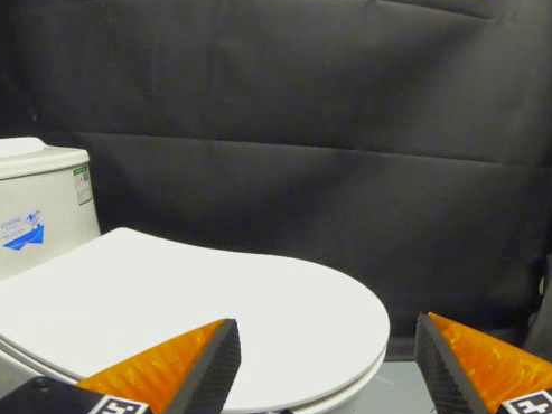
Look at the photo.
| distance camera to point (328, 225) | 81.1 cm |
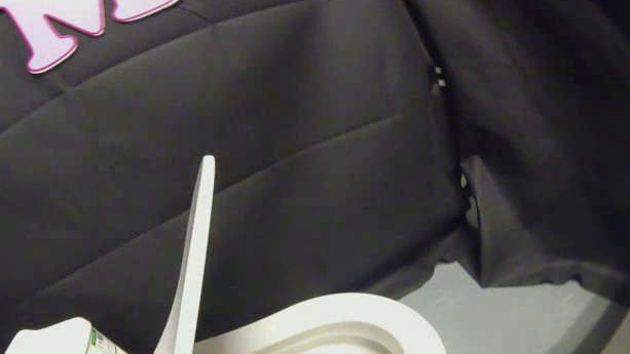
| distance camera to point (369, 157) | 87.0 cm |
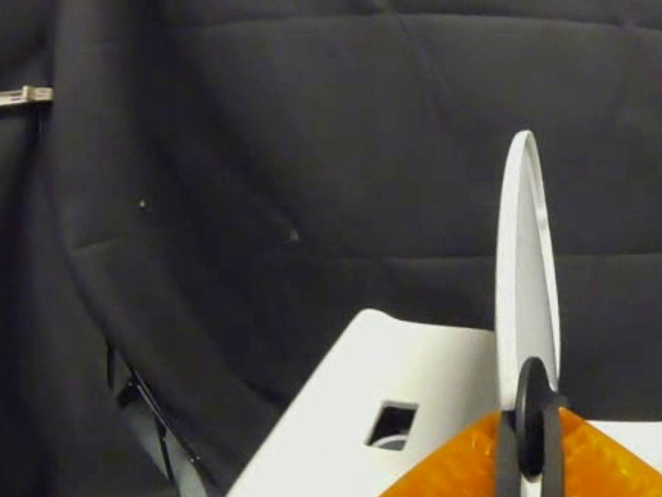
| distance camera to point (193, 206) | 82.9 cm |
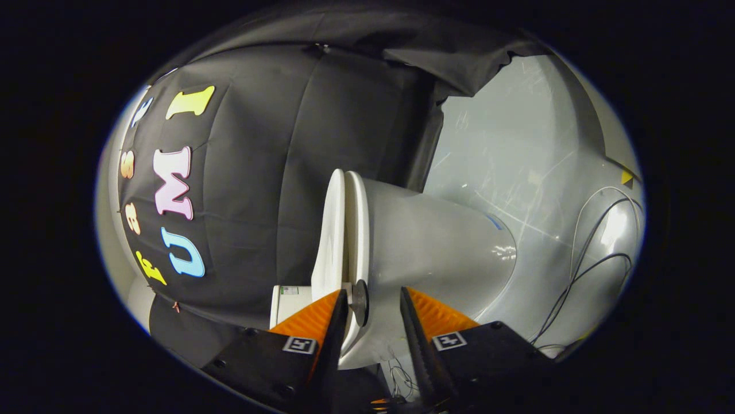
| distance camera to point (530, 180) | 32.1 cm |
